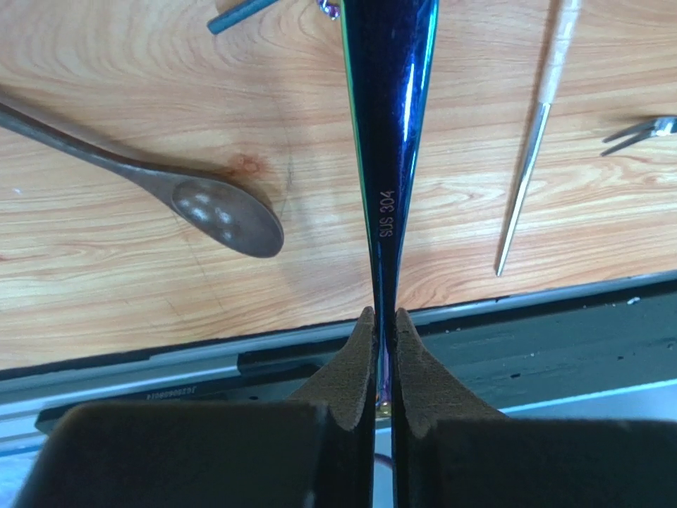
**camera to point column 106, row 306 distance pls
I need it in inches. Reply in plain English.**
Depth: 10in.

**camera to point column 159, row 222 distance pls
I need it in inches. Reply in plain English.**
Depth: 9in.

**camera to point column 619, row 227 distance pls
I need it in inches. Reply in plain English.**
Depth: 9in.

